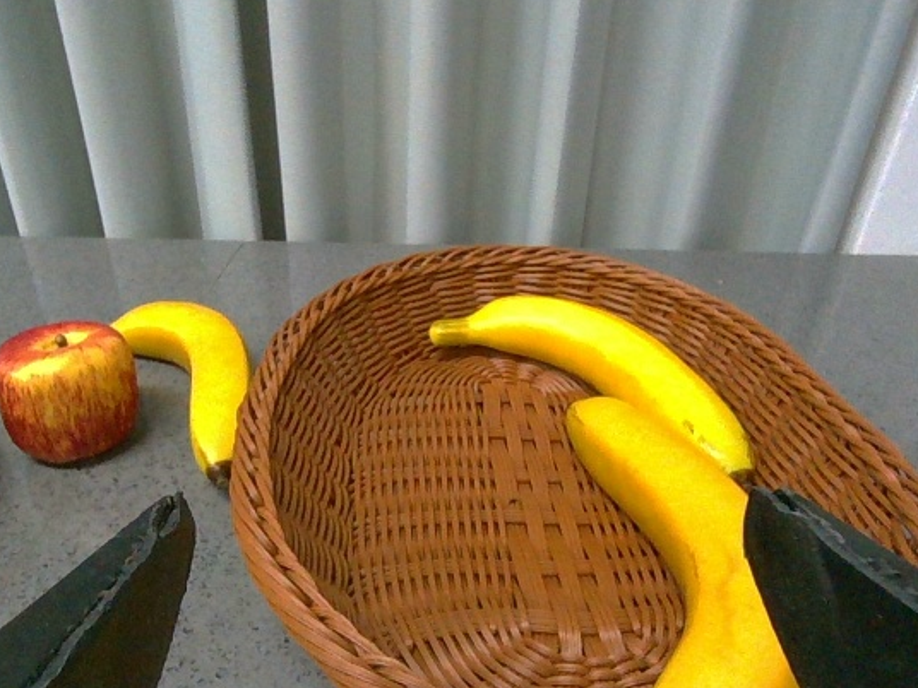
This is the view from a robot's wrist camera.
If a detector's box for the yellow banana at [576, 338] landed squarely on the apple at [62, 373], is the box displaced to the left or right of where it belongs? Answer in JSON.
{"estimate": "left"}

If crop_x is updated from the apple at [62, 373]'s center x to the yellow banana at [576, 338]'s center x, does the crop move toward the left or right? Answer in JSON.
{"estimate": "right"}

